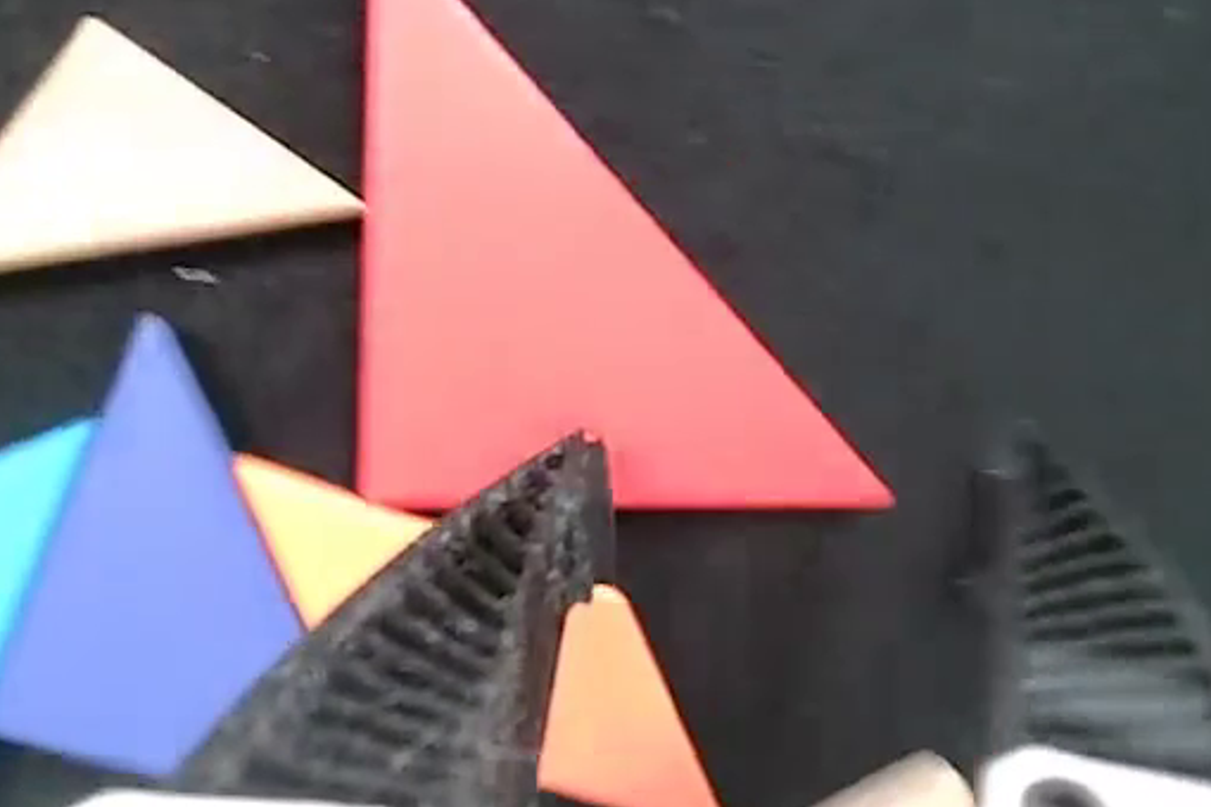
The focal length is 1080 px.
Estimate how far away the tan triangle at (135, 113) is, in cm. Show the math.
Actual span ≈ 2.6 cm
Opposite edges: (123, 33), (156, 249)
Apparent span = √((156 - 123)² + (249 - 33)²) = 219 px
Distance = focal length · actual span / apparent span = 1080 · 2.6 / 219 = 12.8 cm
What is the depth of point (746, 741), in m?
0.155
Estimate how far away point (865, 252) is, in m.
0.161
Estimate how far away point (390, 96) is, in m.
0.137
